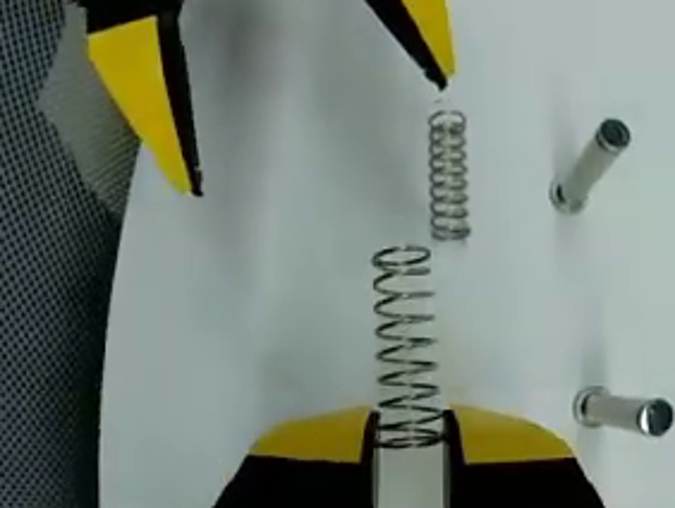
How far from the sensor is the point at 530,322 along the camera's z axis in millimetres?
191

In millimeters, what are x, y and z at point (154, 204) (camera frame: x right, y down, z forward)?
(-87, -21, 228)

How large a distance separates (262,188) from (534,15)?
6.37 inches

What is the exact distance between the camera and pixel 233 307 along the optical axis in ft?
0.69

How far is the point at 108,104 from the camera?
9.42 inches

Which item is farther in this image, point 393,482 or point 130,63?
point 393,482

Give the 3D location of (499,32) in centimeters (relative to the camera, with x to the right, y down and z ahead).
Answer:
(7.9, -10.9, 22.4)

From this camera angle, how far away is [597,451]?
174 mm

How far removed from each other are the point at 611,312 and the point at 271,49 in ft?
0.66

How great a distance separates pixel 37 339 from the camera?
0.21 meters

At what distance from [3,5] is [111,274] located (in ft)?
0.48

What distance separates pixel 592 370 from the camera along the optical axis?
0.18 meters

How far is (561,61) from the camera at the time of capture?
216mm

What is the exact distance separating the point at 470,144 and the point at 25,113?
20.7cm

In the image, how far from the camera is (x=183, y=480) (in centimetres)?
19.6

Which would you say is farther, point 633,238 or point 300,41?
point 300,41

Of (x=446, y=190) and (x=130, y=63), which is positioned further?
(x=446, y=190)

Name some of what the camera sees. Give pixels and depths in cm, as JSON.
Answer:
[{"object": "spring", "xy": [410, 329], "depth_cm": 19.8}]
